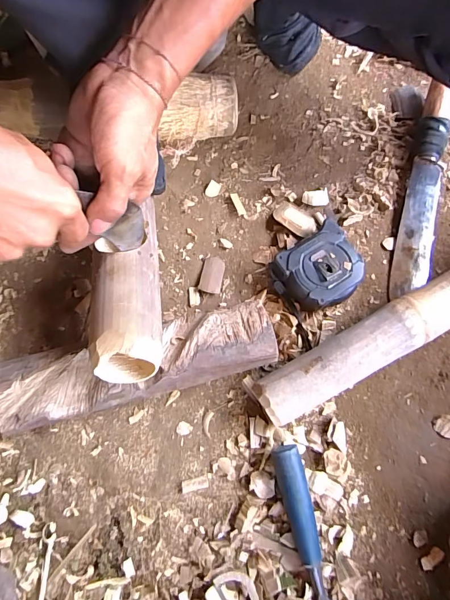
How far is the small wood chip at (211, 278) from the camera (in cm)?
43.9
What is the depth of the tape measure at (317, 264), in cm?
41.8
